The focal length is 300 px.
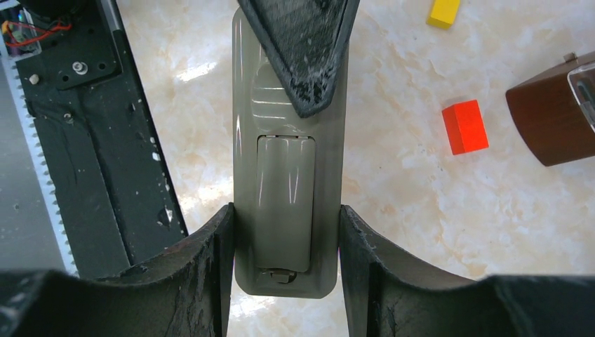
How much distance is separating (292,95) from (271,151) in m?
0.025

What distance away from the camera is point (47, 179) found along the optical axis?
0.316m

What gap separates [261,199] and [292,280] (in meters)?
0.039

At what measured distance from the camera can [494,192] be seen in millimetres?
323

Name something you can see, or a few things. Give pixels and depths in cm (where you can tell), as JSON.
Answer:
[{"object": "flat yellow block", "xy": [443, 12]}, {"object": "chunky red-orange block", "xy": [466, 126], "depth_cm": 29.9}, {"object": "matching grey battery cover", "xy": [284, 204], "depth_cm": 12.5}, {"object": "brown wooden metronome", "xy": [551, 112], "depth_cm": 28.4}, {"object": "mottled beige table", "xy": [436, 225], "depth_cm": 32.1}]

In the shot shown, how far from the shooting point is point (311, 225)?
129 mm

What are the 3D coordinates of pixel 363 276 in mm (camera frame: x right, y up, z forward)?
(19, -31, 88)

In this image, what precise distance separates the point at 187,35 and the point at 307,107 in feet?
0.923

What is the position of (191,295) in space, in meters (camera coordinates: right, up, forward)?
(-0.025, -0.029, 0.070)

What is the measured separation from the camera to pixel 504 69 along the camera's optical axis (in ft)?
1.077

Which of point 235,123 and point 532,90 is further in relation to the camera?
point 532,90

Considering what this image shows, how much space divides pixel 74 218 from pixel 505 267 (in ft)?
1.500

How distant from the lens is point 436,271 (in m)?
0.076

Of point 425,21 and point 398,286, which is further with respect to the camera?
point 425,21

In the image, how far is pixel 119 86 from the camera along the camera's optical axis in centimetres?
32.4

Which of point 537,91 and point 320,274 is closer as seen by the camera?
point 320,274

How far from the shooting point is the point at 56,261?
0.313 m

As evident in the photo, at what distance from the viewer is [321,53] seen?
0.103 metres
